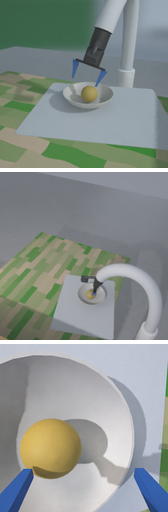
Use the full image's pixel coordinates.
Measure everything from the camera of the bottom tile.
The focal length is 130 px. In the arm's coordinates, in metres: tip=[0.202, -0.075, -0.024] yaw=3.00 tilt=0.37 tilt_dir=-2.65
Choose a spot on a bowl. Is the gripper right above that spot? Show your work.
Bowl: pixel (1, 424)
Spot straight below the gripper: (77, 461)
Offset right in the image ≈ -0.066 m
Offset up in the image ≈ 0.031 m
Image right, in the arm's axes = (cos(yaw), sin(yaw)) = (cos(3.00), sin(3.00)) = (-0.990, 0.141)
Image up, in the arm's axes = (-sin(yaw), cos(yaw)) = (-0.141, -0.990)
Move = offset right × image right + offset up × image up = -0.066 × (-0.990, 0.141) + 0.031 × (-0.141, -0.990) = (0.061, -0.040) m
Target = tip + move = (0.202, -0.075) + (0.061, -0.040) = (0.263, -0.115) m
Length of the move = √(0.061² + (-0.040)²) = 0.073 m
Lined up (within 0.02 m)? 0.073 ≥ 0.02, so no
